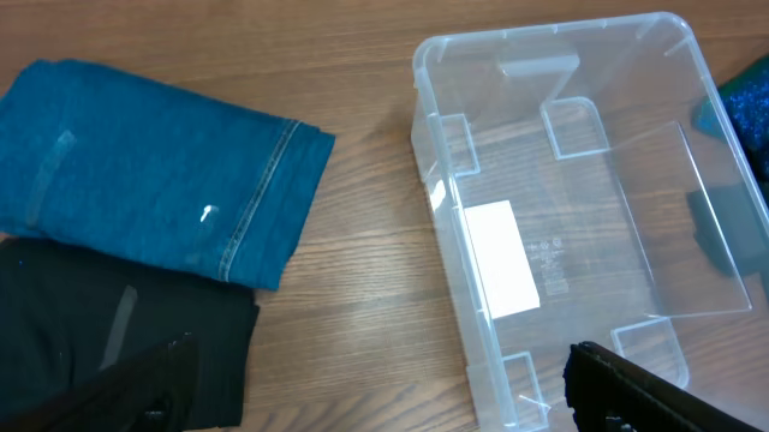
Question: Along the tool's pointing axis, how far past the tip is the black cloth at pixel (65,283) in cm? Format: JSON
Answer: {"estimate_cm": 21.4}

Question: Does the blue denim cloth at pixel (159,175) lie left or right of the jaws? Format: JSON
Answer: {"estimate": "left"}

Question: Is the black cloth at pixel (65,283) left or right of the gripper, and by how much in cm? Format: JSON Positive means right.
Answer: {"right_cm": -28.8}

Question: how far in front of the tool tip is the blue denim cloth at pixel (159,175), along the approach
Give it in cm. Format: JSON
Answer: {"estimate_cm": 27.4}

